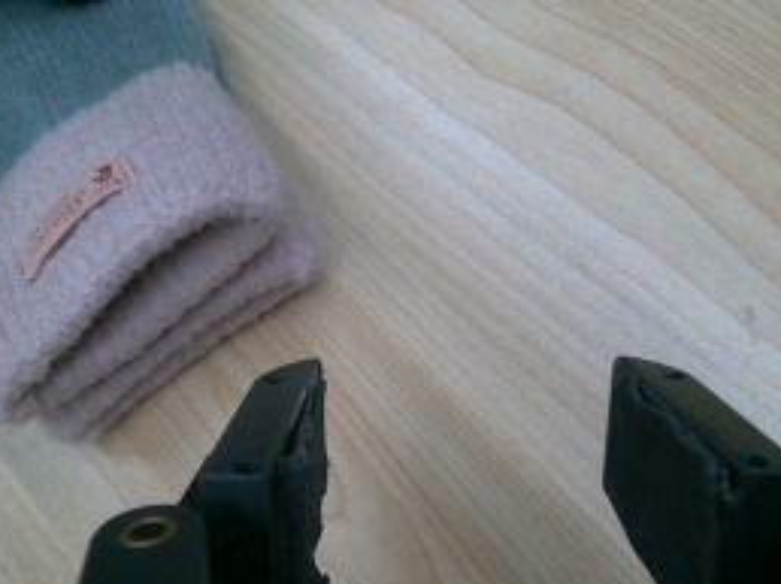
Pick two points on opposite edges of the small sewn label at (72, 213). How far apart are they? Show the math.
Real size: about 3.1 cm
Opposite edges: (21, 263), (125, 162)
Apparent size = sqrt((125 - 21)^2 + (263 - 162)^2) = 145 px
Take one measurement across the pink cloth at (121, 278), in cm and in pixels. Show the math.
Real size: about 5.8 cm
Opposite edges: (31, 152), (183, 363)
Apparent size = sqrt((183 - 31)^2 + (363 - 152)^2) = 260 px
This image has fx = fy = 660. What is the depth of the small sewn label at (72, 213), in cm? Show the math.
Distance from the camera = focal length * real size / apparent size = 660 * 3.1 / 145 = 14.1 cm
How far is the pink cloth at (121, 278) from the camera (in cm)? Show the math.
Distance from the camera = focal length * real size / apparent size = 660 * 5.8 / 260 = 14.7 cm
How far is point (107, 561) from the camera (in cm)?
6.2
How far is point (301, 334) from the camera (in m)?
0.166
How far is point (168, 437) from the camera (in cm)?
16.1
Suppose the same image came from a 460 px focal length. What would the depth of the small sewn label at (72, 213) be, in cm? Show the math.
Distance from the camera = focal length * real size / apparent size = 460 * 3.1 / 145 = 9.8 cm
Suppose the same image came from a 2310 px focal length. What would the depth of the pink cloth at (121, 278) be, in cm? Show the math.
Distance from the camera = focal length * real size / apparent size = 2310 * 5.8 / 260 = 51.5 cm
